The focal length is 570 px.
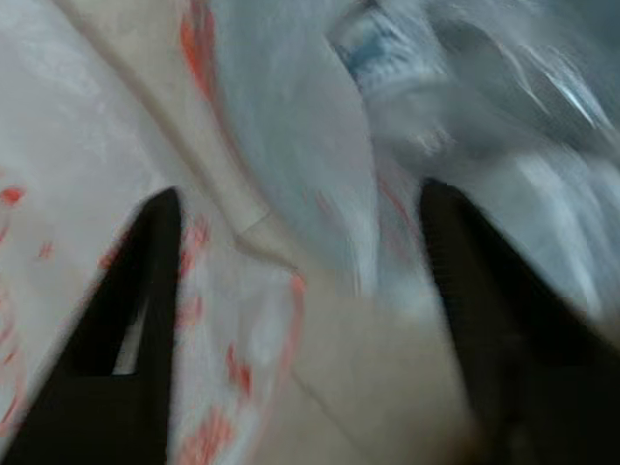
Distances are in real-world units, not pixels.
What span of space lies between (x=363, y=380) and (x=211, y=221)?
0.212 meters

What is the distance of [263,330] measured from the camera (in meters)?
0.507

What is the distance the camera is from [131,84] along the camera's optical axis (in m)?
0.466

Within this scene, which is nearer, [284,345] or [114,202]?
[114,202]

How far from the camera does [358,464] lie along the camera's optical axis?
0.540 metres

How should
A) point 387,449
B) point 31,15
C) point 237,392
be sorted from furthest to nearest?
point 387,449, point 237,392, point 31,15

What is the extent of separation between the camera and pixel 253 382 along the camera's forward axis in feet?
1.588

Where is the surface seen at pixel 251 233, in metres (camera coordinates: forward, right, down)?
(0.532, -0.057, 0.001)

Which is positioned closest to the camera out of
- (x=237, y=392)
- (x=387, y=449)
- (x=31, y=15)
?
(x=31, y=15)

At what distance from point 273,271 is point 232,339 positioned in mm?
80

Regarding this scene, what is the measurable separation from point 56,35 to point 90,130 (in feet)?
0.241

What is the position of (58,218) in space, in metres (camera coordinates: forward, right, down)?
(0.413, -0.189, -0.010)

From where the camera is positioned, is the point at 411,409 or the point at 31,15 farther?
the point at 411,409

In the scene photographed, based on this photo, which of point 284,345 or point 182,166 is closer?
point 182,166

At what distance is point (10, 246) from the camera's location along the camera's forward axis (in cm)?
40.1

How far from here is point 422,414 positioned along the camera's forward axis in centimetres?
57.0

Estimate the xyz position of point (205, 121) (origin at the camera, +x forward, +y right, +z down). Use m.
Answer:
(0.499, -0.093, -0.097)

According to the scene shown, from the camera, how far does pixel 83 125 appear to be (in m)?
0.413

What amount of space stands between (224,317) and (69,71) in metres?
0.228

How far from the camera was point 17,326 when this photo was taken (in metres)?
0.392

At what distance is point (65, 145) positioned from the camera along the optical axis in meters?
0.416

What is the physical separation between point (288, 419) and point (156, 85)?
1.016 feet

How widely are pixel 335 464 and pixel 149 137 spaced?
1.088ft
